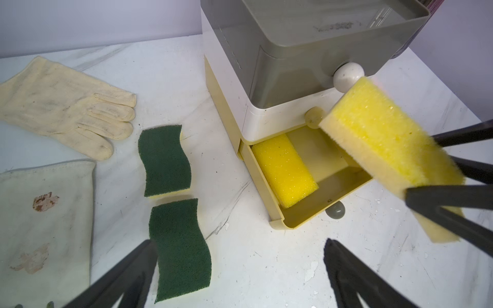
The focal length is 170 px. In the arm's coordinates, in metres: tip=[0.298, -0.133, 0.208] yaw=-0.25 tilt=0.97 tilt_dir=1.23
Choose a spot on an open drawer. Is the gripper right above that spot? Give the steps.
Open drawer: at (266, 197)
Where the gripper would land: (227, 250)
Error right in the image ≈ 0.056 m
Error up in the image ≈ 0.067 m
Image right, in the arm's axes = (cos(yaw), sin(yaw)) = (cos(-0.25), sin(-0.25)) = (0.969, -0.247)
Image up, in the arm's axes = (-sin(yaw), cos(yaw)) = (0.247, 0.969)
Move = error right * image right + error up * image up = 0.056 * (0.969, -0.247) + 0.067 * (0.247, 0.969) = (0.071, 0.051) m
New position = tip + move = (0.298, -0.133) + (0.071, 0.051) = (0.369, -0.082) m
Distance to move = sqrt(0.071^2 + 0.051^2) = 0.087 m
Lined up (within 0.02 m)? 0.087 >= 0.02, so no
